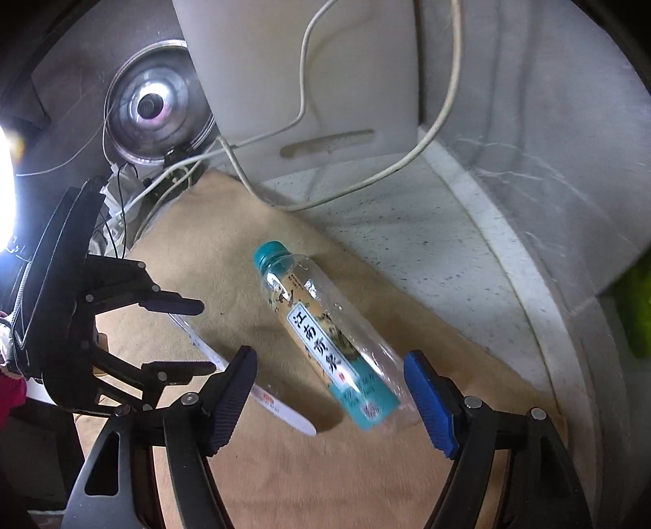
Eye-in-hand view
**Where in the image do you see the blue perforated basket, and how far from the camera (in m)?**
not found

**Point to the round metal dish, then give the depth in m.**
(154, 105), 0.312 m

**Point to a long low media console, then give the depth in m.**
not visible

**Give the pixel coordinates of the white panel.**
(305, 81)

